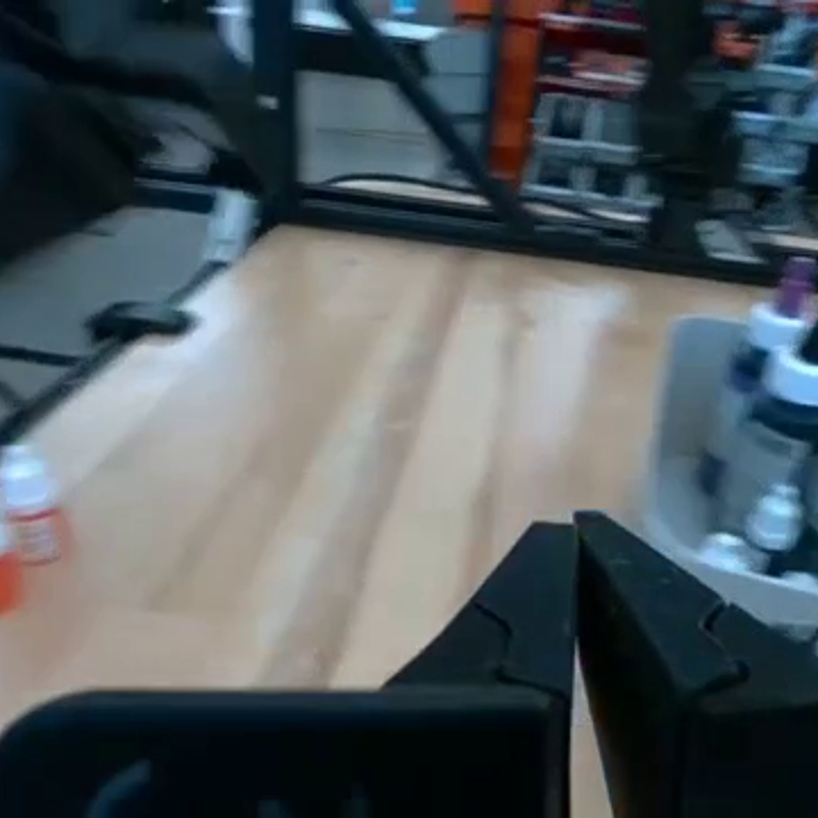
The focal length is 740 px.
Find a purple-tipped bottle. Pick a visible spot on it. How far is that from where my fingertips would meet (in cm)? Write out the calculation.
Where the fingertips would meet: pixel (573, 538), depth ≈ 10.9 cm
Purple-tipped bottle: pixel (778, 321), depth ≈ 32.2 cm
Forward = object depth - fingertip depth = 32.2 - 10.9 = 21.3 cm
Right of the fingertips ≈ 11.0 cm
Down from the fingertips ≈ -5.8 cm
Distance = sqrt(forward^2 + right^2 + down^2) = sqrt(21.3^2 + 11.0^2 + (-5.8)^2) = 24.7 cm
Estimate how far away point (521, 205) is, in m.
0.658
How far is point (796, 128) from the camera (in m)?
2.054
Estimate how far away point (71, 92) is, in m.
0.223
